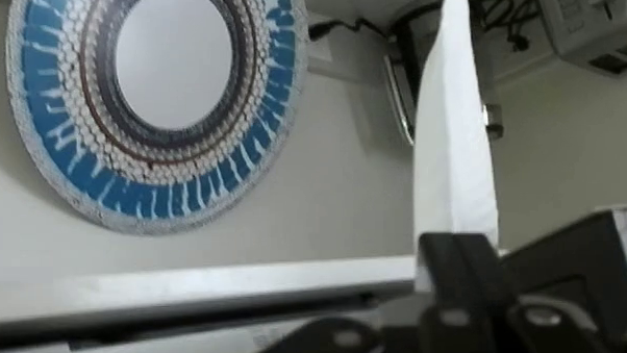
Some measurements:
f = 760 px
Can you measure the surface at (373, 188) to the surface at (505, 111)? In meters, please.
0.383

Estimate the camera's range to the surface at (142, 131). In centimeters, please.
87.3

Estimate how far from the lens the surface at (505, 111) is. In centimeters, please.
149.4

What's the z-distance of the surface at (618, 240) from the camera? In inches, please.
12.6

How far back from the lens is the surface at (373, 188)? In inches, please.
50.1

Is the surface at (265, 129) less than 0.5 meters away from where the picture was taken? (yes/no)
No.

